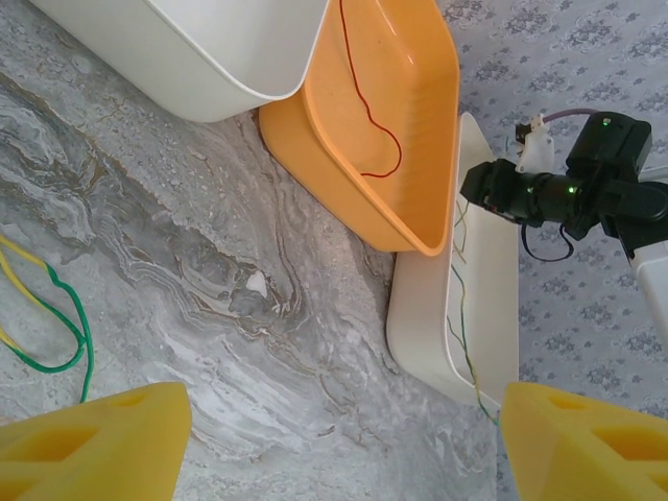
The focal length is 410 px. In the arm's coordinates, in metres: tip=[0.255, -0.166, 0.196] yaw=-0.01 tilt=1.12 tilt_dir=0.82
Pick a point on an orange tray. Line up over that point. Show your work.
Orange tray: pixel (318, 130)
Going straight down, the gripper lands at: (38, 385)
Gap right in the image ≈ 0.115 m
Gap up in the image ≈ 0.169 m
Image right, in the arm's axes = (cos(yaw), sin(yaw)) = (cos(-0.01), sin(-0.01)) = (1.000, -0.010)
Image up, in the arm's axes = (-sin(yaw), cos(yaw)) = (0.010, 1.000)
Move = gap right * image right + gap up * image up = 0.115 * (1.000, -0.010) + 0.169 * (0.010, 1.000) = (0.117, 0.168) m
Target = tip + move = (0.255, -0.166) + (0.117, 0.168) = (0.372, 0.002) m
Distance to move = sqrt(0.117^2 + 0.168^2) = 0.205 m
Lined up already (within 0.02 m)? 0.205 >= 0.02, so no
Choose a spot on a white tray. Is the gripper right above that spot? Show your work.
White tray: pixel (423, 347)
Going straight down, the gripper lands at: (38, 385)
Gap right in the image ≈ 0.317 m
Gap up in the image ≈ 0.030 m
Image right, in the arm's axes = (cos(yaw), sin(yaw)) = (cos(-0.01), sin(-0.01)) = (1.000, -0.010)
Image up, in the arm's axes = (-sin(yaw), cos(yaw)) = (0.010, 1.000)
Move = gap right * image right + gap up * image up = 0.317 * (1.000, -0.010) + 0.030 * (0.010, 1.000) = (0.317, 0.027) m
Target = tip + move = (0.255, -0.166) + (0.317, 0.027) = (0.572, -0.139) m
Distance to move = sqrt(0.317^2 + 0.027^2) = 0.318 m
Lined up (within 0.02 m)? 0.318 >= 0.02, so no
